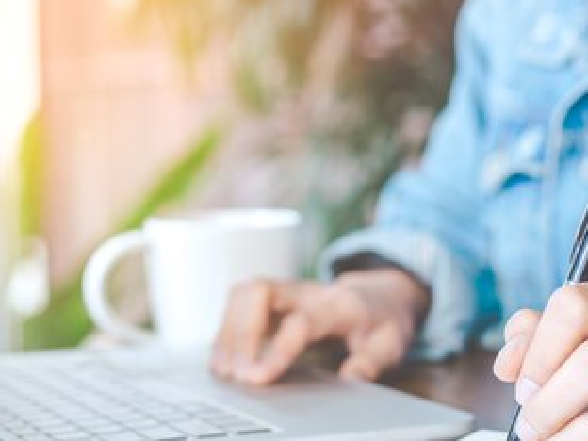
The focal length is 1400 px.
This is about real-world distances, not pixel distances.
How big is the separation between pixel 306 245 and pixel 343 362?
1.61 metres

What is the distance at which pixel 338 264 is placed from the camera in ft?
4.20

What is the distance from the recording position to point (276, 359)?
1.03 meters

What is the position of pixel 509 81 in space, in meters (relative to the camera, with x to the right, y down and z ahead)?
(0.21, -0.13, 1.37)

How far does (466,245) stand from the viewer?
4.54ft

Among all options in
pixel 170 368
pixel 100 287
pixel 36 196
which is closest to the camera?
pixel 170 368

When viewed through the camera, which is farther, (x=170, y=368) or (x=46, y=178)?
(x=46, y=178)

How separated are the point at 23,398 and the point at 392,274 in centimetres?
40

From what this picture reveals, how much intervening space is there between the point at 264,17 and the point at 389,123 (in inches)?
13.8

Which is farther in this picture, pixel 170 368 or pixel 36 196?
pixel 36 196

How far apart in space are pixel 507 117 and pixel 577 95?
140 mm

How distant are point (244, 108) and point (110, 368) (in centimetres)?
164

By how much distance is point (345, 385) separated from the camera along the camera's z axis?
1.00 metres

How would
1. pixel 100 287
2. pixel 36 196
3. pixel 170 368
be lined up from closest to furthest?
pixel 170 368, pixel 100 287, pixel 36 196

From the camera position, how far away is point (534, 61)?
134 cm

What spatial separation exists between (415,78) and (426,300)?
1.66m

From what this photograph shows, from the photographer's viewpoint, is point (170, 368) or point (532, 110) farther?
point (532, 110)

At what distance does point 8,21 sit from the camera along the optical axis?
245 centimetres

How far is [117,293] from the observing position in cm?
254

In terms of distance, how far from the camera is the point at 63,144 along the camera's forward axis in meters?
2.49

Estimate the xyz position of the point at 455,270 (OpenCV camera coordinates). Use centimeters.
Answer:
(14, 4, 125)

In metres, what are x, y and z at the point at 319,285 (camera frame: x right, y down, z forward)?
(0.02, 0.05, 1.13)

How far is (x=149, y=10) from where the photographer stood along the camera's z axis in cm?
256
